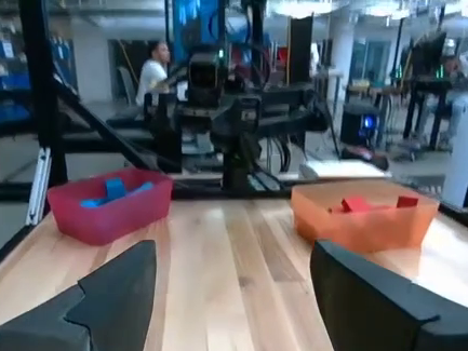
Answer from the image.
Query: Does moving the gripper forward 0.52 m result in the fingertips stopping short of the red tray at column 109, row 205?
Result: no
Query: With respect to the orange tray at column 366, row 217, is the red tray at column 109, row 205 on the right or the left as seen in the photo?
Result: left
